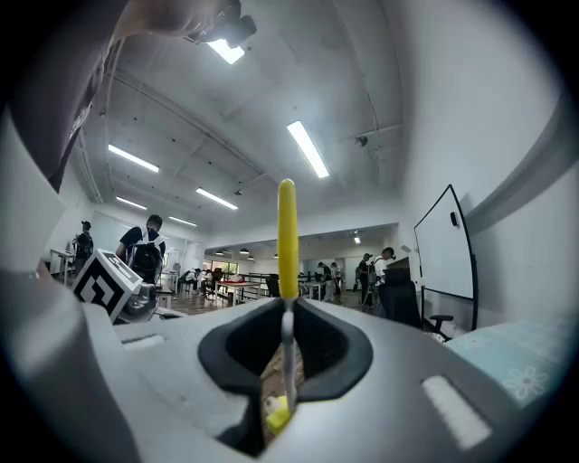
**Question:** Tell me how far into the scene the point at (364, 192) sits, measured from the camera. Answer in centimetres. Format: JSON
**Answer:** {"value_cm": 331.2}

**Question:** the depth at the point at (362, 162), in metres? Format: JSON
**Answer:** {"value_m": 2.633}

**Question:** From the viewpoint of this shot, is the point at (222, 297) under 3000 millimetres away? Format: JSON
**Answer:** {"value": false}

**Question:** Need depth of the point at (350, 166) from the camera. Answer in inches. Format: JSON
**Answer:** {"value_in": 110.5}

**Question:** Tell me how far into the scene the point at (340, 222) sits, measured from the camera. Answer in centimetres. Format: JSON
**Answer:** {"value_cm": 344.5}

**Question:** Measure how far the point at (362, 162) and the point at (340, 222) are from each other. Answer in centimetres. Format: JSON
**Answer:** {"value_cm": 156.4}

